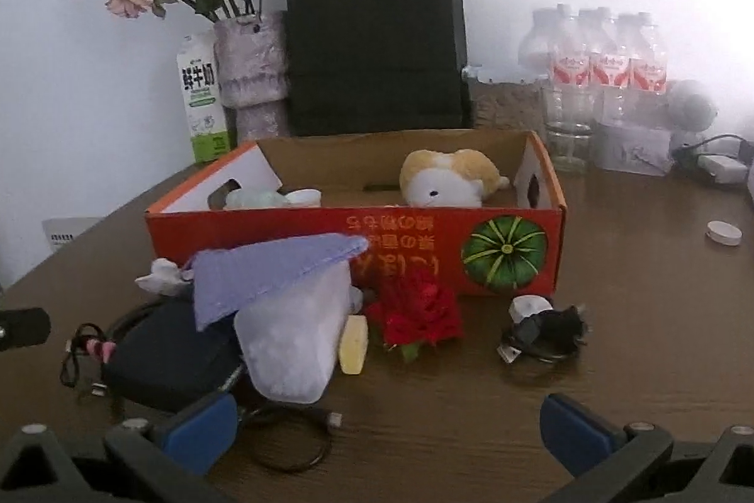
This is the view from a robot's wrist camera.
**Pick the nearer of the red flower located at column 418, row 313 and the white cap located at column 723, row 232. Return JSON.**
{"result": "red flower"}

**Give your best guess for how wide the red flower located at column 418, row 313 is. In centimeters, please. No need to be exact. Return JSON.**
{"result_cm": 5}

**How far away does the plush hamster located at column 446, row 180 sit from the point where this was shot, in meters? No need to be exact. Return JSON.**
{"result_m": 0.41}

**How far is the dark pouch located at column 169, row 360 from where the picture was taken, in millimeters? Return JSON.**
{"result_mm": 227}

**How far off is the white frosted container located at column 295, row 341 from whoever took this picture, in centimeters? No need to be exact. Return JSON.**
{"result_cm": 24}

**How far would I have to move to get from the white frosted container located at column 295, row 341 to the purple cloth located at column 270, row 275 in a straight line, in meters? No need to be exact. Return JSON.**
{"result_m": 0.04}

